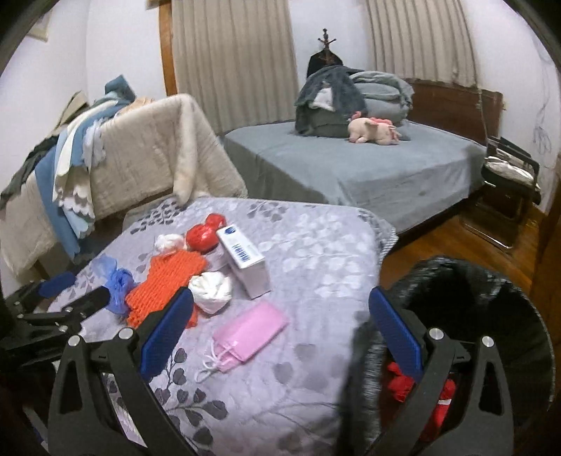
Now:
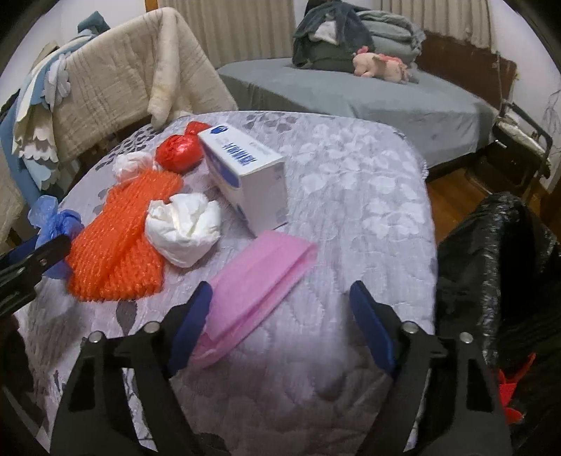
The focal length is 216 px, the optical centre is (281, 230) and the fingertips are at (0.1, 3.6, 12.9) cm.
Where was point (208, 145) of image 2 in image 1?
[223, 241]
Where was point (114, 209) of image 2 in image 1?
[162, 274]
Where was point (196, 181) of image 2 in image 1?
[215, 259]
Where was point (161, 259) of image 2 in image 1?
[197, 308]
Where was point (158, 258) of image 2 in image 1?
[194, 307]
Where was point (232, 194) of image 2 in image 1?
[238, 273]
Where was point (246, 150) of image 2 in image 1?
[245, 251]
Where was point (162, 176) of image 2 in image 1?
[193, 257]
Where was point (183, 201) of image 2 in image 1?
[210, 277]
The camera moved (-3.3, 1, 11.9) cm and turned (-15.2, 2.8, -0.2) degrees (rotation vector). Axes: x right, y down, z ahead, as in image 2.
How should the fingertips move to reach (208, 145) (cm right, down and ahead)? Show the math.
Match in image 1: (223, 241)
Lens distortion: too large to triangulate
Depth by eye ~ 15.5 cm
Right of the camera ~ -5.8 cm
Down from the camera ~ -6.8 cm
From the fingertips = (right, down, depth) - fingertips = (-5.8, -6.8, 15.5) - (0.1, 3.6, 12.9) = (-5.9, -10.4, 2.6) cm
Between the fingers? no
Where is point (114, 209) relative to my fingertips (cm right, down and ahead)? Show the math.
Match in image 1: (162, 274)
Lens distortion: too large to triangulate
Depth by eye ~ 16.1 cm
Right of the camera ~ -16.2 cm
Down from the camera ~ -2.0 cm
From the fingertips = (right, down, depth) - fingertips = (-16.2, -2.0, 16.1) - (0.1, 3.6, 12.9) = (-16.3, -5.6, 3.2) cm
Between the fingers? no
